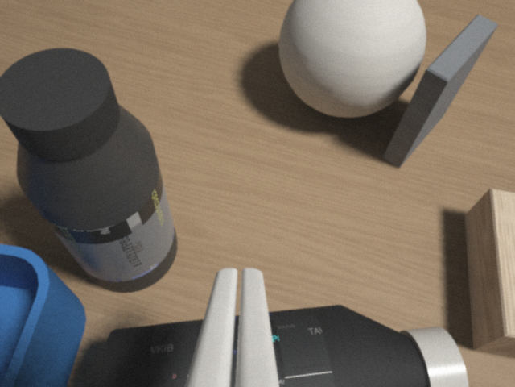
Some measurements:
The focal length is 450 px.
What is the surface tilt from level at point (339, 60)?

64°

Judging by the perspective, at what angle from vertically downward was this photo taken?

31°

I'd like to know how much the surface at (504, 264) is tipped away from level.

2°

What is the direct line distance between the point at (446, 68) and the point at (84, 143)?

14.8 centimeters

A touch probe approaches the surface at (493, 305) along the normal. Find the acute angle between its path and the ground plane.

0°

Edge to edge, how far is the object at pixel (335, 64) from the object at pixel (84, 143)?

8.7 centimeters

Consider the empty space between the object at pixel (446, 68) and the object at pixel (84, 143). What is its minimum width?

11.7 centimeters

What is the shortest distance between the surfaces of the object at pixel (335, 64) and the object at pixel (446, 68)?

0.8 centimeters

